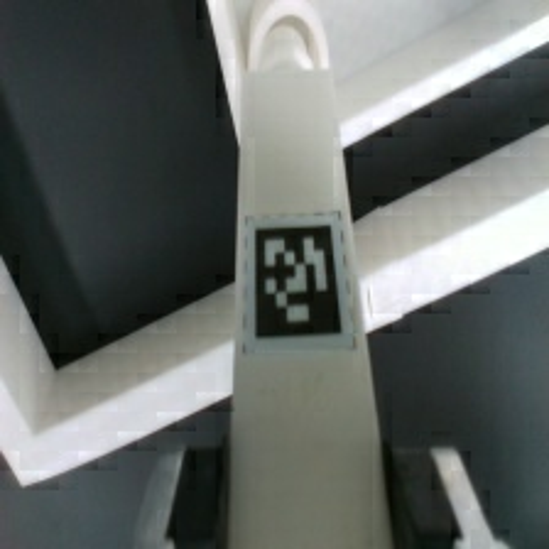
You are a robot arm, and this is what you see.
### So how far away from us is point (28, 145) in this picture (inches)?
7.6 inches

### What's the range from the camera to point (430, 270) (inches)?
7.6 inches

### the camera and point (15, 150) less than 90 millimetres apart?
no

